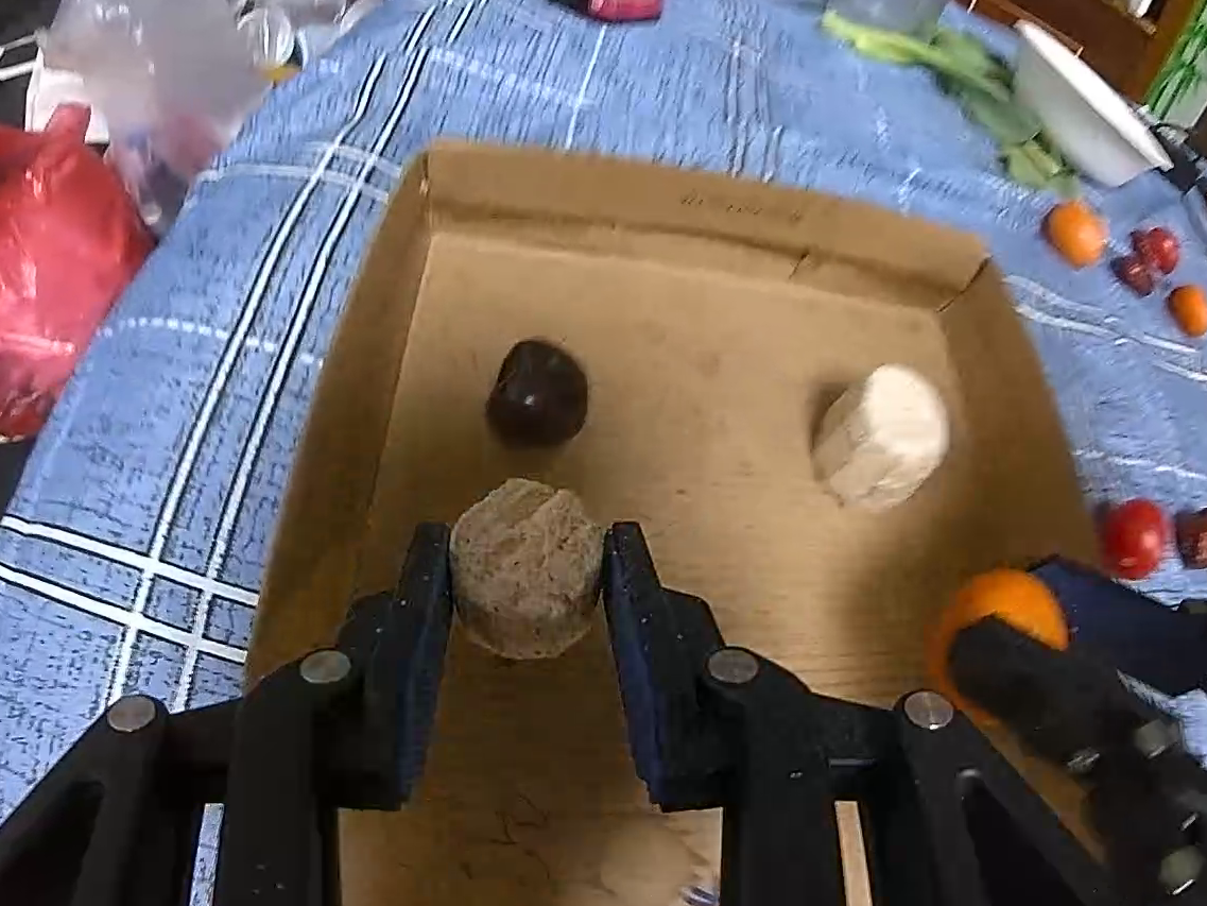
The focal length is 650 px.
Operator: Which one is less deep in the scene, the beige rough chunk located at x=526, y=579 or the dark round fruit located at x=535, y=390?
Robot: the beige rough chunk
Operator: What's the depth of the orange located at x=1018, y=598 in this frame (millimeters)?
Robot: 100 mm
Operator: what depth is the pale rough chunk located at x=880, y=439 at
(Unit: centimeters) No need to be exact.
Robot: 15 cm
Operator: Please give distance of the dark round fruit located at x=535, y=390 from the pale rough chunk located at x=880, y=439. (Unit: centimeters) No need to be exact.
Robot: 9 cm
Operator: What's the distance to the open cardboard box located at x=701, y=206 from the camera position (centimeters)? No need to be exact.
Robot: 19 cm
